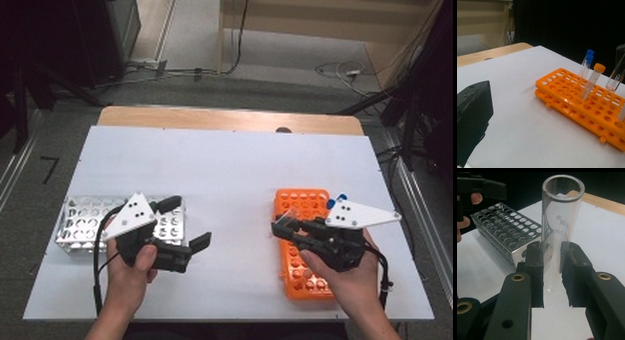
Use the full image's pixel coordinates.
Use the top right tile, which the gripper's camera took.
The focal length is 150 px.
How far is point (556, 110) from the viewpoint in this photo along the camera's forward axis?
363 mm

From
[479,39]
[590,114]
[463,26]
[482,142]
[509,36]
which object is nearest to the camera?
[482,142]

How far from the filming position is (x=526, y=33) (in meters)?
1.518

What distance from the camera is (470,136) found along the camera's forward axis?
0.071 metres

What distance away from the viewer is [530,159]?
255 mm

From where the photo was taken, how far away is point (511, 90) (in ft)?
1.307

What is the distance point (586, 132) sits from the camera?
1.051 ft

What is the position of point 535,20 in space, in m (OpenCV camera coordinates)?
(-0.055, -0.605, 1.453)

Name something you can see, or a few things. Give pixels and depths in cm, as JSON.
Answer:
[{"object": "blue-capped tube", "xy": [589, 54], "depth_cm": 35.9}, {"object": "orange rack", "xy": [589, 105], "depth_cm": 32.0}]

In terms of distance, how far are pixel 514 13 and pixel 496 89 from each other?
127.0 centimetres

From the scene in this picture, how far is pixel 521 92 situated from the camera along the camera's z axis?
0.399 metres

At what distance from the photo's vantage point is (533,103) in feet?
1.212

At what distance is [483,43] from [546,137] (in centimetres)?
223.3

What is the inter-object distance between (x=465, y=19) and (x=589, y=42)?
3.981 feet

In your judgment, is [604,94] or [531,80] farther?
[531,80]

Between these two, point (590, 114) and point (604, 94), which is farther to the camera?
point (604, 94)

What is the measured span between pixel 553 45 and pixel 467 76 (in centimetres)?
111.1

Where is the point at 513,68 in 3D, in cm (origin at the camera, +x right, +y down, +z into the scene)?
(-8.8, -5.1, 49.3)
